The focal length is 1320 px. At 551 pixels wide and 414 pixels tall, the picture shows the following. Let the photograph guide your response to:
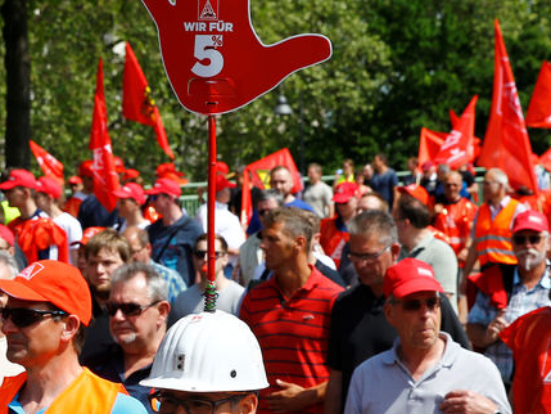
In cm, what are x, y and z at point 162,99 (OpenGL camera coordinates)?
(-225, 214, -2634)

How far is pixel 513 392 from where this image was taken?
5214 millimetres

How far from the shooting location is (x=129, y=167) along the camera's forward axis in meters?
28.3

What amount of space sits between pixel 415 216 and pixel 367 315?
6.90 feet

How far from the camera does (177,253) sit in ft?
32.8

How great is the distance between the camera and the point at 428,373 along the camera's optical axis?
4708 mm

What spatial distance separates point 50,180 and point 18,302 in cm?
861

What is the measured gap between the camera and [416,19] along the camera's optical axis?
4124 cm

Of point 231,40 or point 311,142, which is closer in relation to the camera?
point 231,40

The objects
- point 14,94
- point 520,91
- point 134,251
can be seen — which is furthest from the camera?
point 520,91

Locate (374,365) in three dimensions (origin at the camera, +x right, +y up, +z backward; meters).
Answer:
(0.36, -0.58, -4.83)

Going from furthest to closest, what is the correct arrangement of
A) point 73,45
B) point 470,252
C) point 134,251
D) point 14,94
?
point 73,45 → point 14,94 → point 470,252 → point 134,251

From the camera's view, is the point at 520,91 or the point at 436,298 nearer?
the point at 436,298

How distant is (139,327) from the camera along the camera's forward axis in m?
5.27

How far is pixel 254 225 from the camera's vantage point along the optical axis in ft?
41.0

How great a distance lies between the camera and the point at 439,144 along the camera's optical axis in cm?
2038

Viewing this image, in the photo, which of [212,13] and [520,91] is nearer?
[212,13]

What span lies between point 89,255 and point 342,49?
2872 centimetres

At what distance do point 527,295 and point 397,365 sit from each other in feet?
6.45

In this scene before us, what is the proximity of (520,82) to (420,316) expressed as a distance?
1510 inches

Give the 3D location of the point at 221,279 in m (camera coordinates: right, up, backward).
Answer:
(-0.28, -0.37, -6.78)

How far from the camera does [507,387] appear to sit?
7277 millimetres

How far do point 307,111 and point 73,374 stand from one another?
34.0 meters
